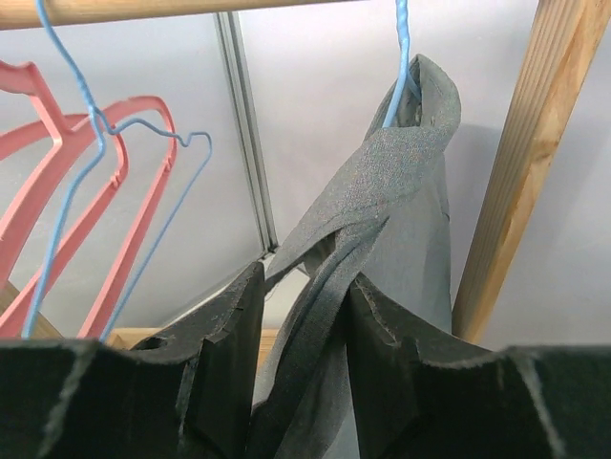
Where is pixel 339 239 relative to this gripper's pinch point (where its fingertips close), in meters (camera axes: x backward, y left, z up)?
(0.021, -0.012, 0.013)

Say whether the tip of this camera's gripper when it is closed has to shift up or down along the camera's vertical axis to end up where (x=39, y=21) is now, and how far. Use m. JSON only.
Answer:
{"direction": "up", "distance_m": 0.129}

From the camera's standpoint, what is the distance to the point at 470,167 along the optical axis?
17.53 inches

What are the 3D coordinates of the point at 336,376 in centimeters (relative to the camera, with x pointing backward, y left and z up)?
(-12.6, -0.9, -5.0)

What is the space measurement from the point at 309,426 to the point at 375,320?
0.054 m

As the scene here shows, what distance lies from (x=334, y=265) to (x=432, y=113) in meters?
0.090

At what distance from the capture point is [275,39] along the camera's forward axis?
0.582 meters

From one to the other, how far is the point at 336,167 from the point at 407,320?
1.787 feet

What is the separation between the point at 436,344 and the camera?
0.240 ft

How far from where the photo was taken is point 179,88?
62.1cm

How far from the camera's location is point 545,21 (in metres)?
0.208

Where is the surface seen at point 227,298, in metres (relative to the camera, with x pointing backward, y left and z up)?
(-0.104, 0.023, -0.019)

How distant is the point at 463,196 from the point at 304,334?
16.29 inches

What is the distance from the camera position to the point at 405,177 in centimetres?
13.6

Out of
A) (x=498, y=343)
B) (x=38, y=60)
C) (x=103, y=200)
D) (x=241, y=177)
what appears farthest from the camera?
(x=241, y=177)

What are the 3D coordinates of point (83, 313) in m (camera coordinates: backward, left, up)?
(-0.667, 0.406, -0.151)

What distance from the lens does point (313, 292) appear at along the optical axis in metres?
0.120

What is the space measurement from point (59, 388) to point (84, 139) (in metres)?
0.310

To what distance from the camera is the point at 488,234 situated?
0.301 m

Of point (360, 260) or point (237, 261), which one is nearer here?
point (360, 260)

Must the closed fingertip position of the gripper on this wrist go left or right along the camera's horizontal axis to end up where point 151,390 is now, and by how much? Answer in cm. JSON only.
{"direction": "left", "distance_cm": 1.8}

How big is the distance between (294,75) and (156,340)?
1.892 ft

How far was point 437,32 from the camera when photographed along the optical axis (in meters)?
0.396

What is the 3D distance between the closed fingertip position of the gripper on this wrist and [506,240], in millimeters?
198

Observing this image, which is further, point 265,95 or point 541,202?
point 265,95

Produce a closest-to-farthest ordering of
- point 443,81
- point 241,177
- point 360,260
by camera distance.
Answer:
1. point 360,260
2. point 443,81
3. point 241,177
